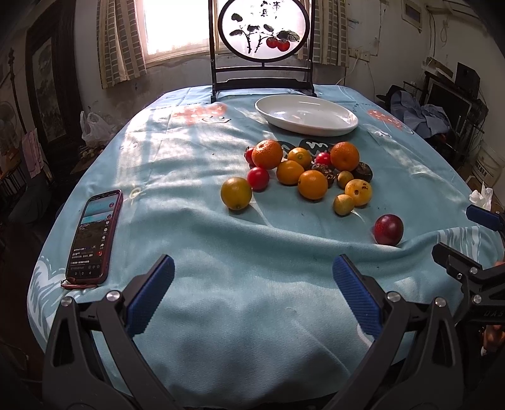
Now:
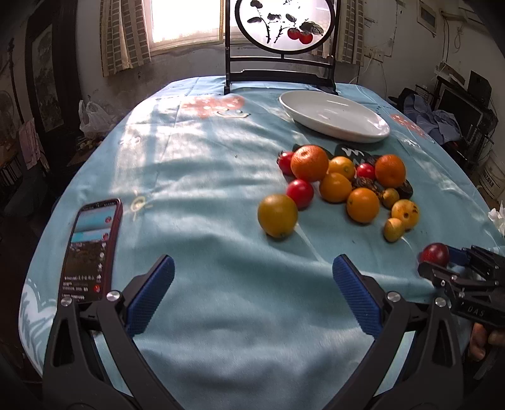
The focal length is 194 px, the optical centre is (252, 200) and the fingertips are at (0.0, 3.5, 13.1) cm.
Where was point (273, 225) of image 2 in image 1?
[230, 200]
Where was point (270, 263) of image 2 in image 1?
[225, 226]
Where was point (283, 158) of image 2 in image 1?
[248, 152]
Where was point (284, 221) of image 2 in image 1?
[239, 196]
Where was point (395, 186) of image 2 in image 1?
[349, 169]
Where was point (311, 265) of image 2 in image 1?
[255, 227]
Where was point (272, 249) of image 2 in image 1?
[229, 217]
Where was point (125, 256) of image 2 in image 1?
[123, 230]
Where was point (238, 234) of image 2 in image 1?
[206, 209]
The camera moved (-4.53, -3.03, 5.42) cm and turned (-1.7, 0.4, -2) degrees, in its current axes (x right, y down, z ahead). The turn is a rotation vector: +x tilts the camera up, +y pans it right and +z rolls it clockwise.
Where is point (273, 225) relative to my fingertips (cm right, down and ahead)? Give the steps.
Match in image 1: (230, 200)
Lens distortion: small
Without the rotation = (230, 200) rotated by (1.7, -0.4, 2) degrees = (229, 193)
Shift in x = 229 - 273 = -44 px
Pixels from centre = 229 - 252 = -23 px
Depth = (focal length * move right - pixels from centre * move ahead) / shift = (194 * (-4.53) - (-23) * 5.42) / (-44) = (-878.82 - (-124.66)) / (-44) = -754.16 / (-44) = 17.1 cm
Right of the camera = (x - centre x) * depth / focal length = (273 - 252) * 17.1 / 194 = 1.9 cm
Down from the camera = (y - centre y) * depth / focal length = (225 - 200) * 17.1 / 194 = 2.2 cm
From the fingertips = (right, down, depth) - fingertips = (1.9, 2.2, 17.1) - (0.0, 3.5, 13.1) = (1.9, -1.3, 4.0) cm
Between the fingers? no
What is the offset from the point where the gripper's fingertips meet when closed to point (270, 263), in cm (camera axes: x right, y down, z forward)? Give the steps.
Match in image 1: (225, 226)
Lens distortion: small
Without the rotation = (225, 226) rotated by (1.7, -0.4, 2) degrees = (223, 219)
Shift in x = 223 - 270 = -47 px
Pixels from centre = 223 - 252 = -29 px
Depth = (focal length * move right - pixels from centre * move ahead) / shift = (194 * (-4.53) - (-29) * 5.42) / (-47) = (-878.82 - (-157.18)) / (-47) = -721.64 / (-47) = 15.4 cm
Right of the camera ≈ 1.5 cm
Down from the camera ≈ 5.3 cm
From the fingertips = (right, down, depth) - fingertips = (1.5, 5.3, 15.4) - (0.0, 3.5, 13.1) = (1.5, 1.8, 2.3) cm
Between the fingers? no
